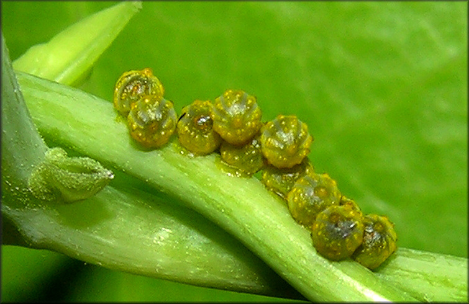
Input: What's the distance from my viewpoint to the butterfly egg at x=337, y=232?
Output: Close to 1.0 inches.
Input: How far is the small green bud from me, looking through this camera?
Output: It's about 1.0 inches away.
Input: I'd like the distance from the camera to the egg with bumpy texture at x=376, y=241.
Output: Roughly 1.0 inches from the viewpoint.
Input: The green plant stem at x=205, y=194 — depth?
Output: Roughly 1.0 inches from the viewpoint.
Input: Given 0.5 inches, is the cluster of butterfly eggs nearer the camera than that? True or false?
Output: false
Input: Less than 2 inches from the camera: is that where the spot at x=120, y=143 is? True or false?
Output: true
